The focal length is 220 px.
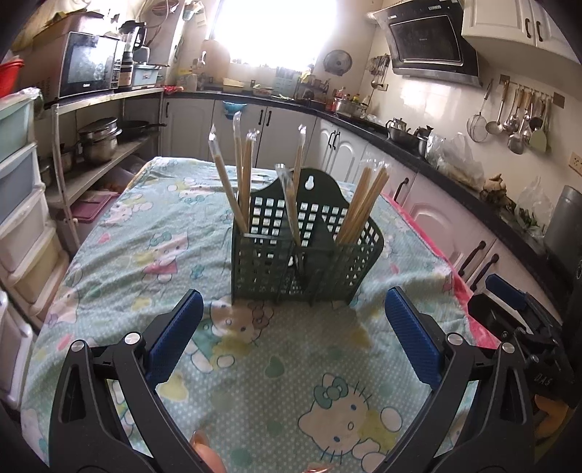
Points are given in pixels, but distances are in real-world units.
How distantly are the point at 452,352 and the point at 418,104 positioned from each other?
177.0 centimetres

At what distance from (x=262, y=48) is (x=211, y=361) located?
246.8 cm

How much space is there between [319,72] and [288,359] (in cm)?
240.8

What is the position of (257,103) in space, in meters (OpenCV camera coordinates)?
(-0.250, -0.978, 1.503)

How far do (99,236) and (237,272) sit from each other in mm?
275

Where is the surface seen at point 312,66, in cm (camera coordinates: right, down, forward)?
(21.9, -166.6, 180.9)

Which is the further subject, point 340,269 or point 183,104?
point 183,104

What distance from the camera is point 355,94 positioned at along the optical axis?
6.511 feet

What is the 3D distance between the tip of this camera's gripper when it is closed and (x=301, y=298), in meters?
0.18

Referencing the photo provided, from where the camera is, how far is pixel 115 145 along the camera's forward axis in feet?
2.72

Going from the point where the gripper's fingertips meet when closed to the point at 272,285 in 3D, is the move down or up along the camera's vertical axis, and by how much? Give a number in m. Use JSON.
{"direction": "down", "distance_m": 0.031}

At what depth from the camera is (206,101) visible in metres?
1.41

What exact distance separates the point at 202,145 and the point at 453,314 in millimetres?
1849

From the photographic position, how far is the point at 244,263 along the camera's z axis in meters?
0.24

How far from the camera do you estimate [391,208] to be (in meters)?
0.66

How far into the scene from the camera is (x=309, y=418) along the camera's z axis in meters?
0.17

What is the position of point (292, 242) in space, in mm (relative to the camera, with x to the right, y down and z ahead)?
(2, 11, 234)

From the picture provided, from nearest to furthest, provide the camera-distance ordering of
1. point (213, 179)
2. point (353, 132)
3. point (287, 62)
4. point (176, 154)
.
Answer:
point (213, 179)
point (353, 132)
point (176, 154)
point (287, 62)

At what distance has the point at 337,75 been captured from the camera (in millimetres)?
1869

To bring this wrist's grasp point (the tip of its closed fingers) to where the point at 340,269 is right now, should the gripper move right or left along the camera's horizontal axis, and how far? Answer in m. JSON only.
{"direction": "right", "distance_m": 0.062}

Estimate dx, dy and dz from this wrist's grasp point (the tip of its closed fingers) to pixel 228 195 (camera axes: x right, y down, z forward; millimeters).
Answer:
(-58, -69, 73)

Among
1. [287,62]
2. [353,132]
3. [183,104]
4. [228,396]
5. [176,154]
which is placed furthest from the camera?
[287,62]

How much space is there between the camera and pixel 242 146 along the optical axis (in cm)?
24.1

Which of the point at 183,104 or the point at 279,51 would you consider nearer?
the point at 183,104

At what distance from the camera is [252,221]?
0.29 m

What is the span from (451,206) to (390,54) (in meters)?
1.59
